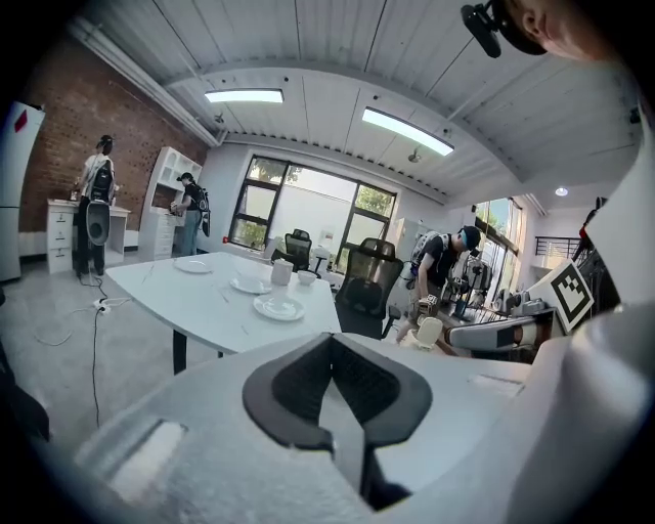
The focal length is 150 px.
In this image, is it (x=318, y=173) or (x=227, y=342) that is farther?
(x=318, y=173)

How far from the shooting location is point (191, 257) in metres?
0.584

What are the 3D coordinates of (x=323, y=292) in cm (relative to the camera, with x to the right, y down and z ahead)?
(-2.8, 16.4, 71.1)

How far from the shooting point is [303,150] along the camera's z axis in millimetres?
2831

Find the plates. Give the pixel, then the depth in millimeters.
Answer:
(278, 307), 430 millimeters

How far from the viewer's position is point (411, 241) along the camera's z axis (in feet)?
9.134

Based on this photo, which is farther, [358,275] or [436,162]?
[436,162]

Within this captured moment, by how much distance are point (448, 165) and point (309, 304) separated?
322.1 cm

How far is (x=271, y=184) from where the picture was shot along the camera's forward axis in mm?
3244

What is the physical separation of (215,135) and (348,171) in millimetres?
3223

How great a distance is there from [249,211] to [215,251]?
3.893 feet

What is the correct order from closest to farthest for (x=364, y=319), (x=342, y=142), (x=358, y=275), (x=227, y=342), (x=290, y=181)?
(x=227, y=342) → (x=364, y=319) → (x=358, y=275) → (x=342, y=142) → (x=290, y=181)

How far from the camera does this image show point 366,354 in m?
0.082

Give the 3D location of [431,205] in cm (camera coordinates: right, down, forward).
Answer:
(240.9, -123.4, 319.0)

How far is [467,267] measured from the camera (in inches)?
126.76

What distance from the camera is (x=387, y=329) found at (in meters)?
1.070

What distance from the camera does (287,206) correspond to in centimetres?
330.9

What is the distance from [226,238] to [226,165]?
170.3 centimetres
